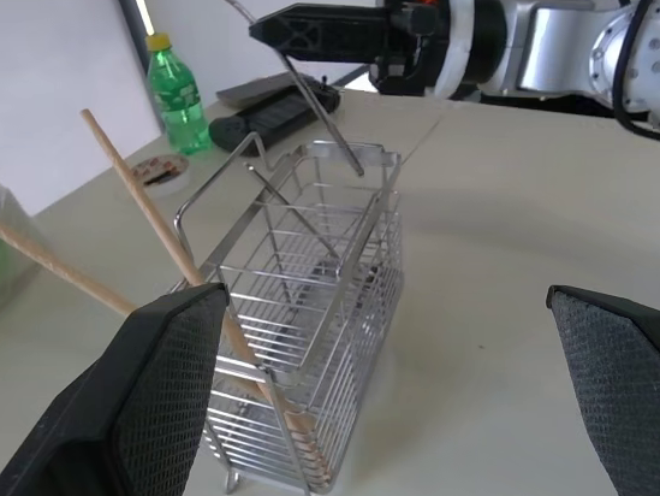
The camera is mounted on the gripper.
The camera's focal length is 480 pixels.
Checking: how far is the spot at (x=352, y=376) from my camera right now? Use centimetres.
Roughly 32.2 cm from the viewpoint.

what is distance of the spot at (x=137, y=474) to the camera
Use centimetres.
Depth: 6.2 cm.

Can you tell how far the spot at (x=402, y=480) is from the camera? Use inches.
Maybe 11.7 in.

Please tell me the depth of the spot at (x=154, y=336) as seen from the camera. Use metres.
Depth: 0.071 m.

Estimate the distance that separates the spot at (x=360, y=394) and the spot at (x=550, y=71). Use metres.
Best guess: 0.242 m.

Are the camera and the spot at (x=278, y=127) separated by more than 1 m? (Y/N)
N

